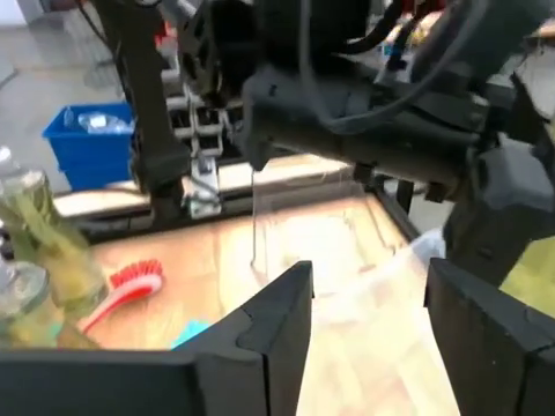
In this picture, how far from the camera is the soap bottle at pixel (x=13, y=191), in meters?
0.385 metres
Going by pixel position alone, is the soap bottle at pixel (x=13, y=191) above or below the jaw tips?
above
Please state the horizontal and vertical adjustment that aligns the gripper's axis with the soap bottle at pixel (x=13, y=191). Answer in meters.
left 0.343 metres, down 0.061 metres
